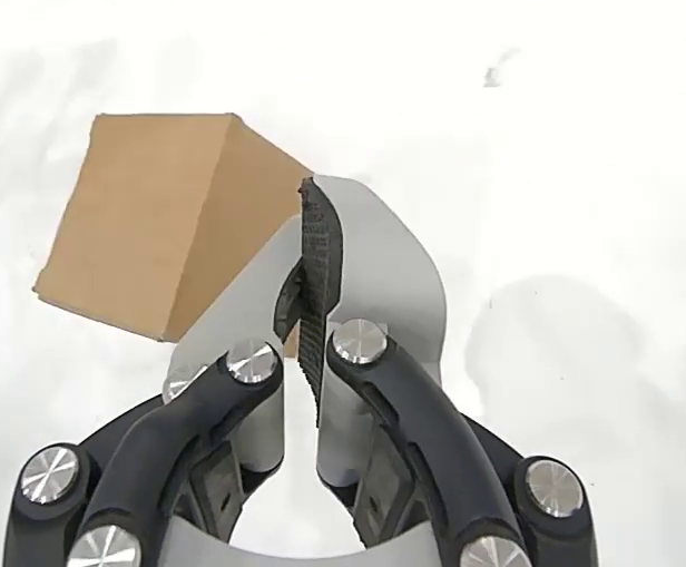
### how far away is pixel [424, 39] from the camera in this shot
A rough figure will do. Tell me briefly.
Somewhere near 0.23 meters.

### What's the depth to pixel [415, 534]? A rough figure will do. Tell me briefly.
0.07 meters.

### Pixel [16, 100] is how far from the camera? A rough figure will do. Answer in a sentence.
The depth is 0.42 meters.

### Tell me the distance from the viewpoint to pixel [32, 95]. A rough figure will do. Tell me briefly.
0.41 meters.

### What's the distance from my viewpoint to pixel [434, 243]? A rough figure will do. Tell me briefly.
Depth: 0.22 meters.

### I need to know which is nearer the camera, pixel [571, 531] or pixel [64, 323]. Tell me briefly.
Pixel [571, 531], by the look of it.

